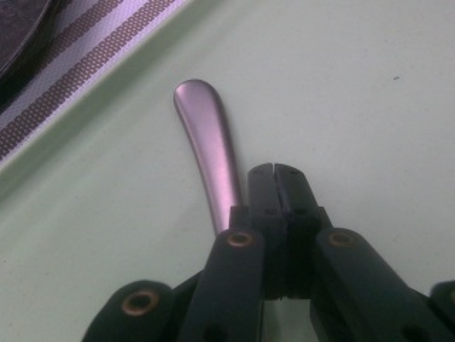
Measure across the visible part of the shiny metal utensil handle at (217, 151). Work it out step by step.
Actual size ≈ 1.5 cm
Edges: (196, 158), (232, 147)
Apparent size = √((232 - 196)² + (158 - 147)²) = 38 px
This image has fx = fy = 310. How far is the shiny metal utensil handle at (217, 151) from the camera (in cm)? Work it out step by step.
Distance from the camera = focal length × actual size / apparent size = 310 × 1.5 / 38 = 12.2 cm
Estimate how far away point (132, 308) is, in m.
0.06
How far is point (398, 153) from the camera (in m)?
0.12
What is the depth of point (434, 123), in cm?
12.6
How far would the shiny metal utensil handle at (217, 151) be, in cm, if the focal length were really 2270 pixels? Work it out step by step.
Distance from the camera = focal length × actual size / apparent size = 2270 × 1.5 / 38 = 89.6 cm
